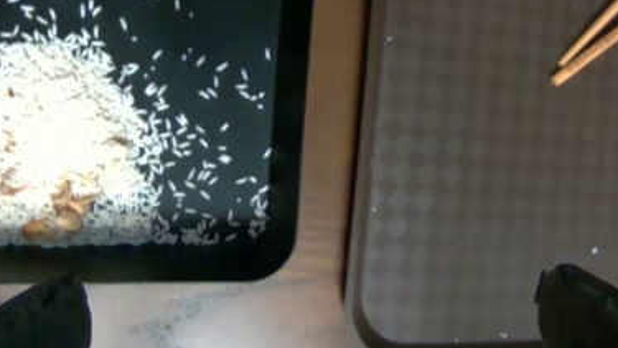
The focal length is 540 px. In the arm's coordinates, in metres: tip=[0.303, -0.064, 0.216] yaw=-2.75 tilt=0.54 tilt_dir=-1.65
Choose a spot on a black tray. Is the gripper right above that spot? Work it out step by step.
Black tray: at (244, 18)
Going straight down, the gripper lands at: (204, 171)
Gap right in the picture ≈ 0.022 m
Gap up in the picture ≈ 0.090 m
Picture right, in the arm's axes = (cos(yaw), sin(yaw)) = (cos(-2.75), sin(-2.75)) = (-0.924, -0.382)
Picture up, in the arm's axes = (-sin(yaw), cos(yaw)) = (0.382, -0.924)
Move = gap right × picture right + gap up × picture up = 0.022 × (-0.924, -0.382) + 0.090 × (0.382, -0.924) = (0.014, -0.092) m
Goal = tip + move = (0.303, -0.064) + (0.014, -0.092) = (0.317, -0.156) m
Distance to move = √(0.014² + (-0.092)²) = 0.093 m
Lined up (within 0.02 m)? 0.093 ≥ 0.02, so no
